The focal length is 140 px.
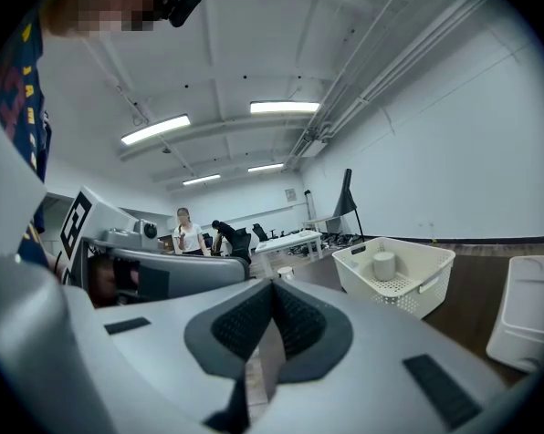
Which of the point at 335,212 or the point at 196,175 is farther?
the point at 196,175

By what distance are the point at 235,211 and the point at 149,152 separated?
135.77 inches

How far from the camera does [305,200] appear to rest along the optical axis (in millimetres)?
5852

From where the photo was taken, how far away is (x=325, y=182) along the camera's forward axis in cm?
437.8

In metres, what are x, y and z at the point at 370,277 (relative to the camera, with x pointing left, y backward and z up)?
(-0.404, -0.475, -0.255)

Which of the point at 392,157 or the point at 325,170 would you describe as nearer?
the point at 392,157

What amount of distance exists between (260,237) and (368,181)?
352.2 cm

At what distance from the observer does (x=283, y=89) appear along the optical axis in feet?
7.151

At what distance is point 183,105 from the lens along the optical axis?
1941 millimetres

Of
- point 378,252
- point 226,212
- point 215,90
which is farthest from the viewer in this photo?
point 226,212

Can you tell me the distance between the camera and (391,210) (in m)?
2.316

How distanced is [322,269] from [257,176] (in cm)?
526.3

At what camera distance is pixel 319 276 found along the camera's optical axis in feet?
2.125

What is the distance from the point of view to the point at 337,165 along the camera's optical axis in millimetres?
3617

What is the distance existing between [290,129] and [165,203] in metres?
4.991

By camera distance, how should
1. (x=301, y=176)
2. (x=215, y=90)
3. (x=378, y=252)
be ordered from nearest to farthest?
(x=378, y=252) → (x=215, y=90) → (x=301, y=176)

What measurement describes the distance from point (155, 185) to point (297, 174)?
5.559 m

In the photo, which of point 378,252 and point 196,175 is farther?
point 196,175

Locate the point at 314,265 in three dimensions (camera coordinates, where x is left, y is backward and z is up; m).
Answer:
(-0.259, -0.802, -0.301)

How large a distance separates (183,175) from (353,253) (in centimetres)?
496.8

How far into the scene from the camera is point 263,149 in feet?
13.967

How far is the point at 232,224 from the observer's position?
17.144 ft

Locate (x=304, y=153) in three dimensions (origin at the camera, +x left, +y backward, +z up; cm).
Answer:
(-99.9, -392.5, 194.9)
